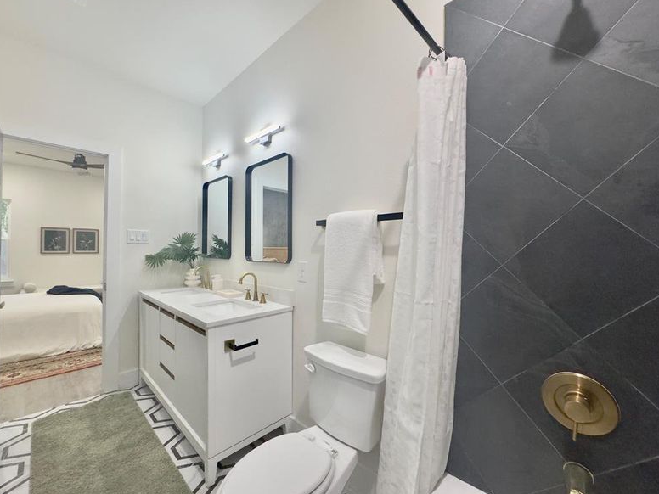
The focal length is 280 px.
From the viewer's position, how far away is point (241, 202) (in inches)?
91.6

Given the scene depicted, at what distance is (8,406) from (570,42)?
3841mm

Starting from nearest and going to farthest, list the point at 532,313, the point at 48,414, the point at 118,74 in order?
the point at 532,313 → the point at 48,414 → the point at 118,74

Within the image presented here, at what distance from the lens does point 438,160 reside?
3.16 ft

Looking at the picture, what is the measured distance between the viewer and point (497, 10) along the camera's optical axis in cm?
103

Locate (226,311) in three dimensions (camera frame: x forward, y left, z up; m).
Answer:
(1.88, 0.70, -0.44)

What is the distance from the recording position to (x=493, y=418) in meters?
1.03

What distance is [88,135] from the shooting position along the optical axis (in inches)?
88.4

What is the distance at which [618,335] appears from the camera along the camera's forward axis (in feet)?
2.66

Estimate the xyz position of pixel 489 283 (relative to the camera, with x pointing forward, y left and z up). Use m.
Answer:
(1.05, -0.61, -0.14)

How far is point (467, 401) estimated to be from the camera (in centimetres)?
110

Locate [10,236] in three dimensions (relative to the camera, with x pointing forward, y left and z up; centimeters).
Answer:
(447, 512, 17)

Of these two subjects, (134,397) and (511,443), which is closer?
(511,443)

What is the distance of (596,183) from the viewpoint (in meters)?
0.84

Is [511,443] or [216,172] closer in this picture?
[511,443]

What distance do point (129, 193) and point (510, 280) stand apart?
2856mm

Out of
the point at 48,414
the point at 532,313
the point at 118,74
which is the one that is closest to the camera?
the point at 532,313

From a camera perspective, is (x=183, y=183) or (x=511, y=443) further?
(x=183, y=183)

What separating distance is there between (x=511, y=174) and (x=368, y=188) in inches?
24.4

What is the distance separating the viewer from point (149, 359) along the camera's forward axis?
7.35ft

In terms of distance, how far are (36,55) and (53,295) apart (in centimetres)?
293

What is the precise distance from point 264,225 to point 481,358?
1.59m

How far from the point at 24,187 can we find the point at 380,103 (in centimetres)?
619
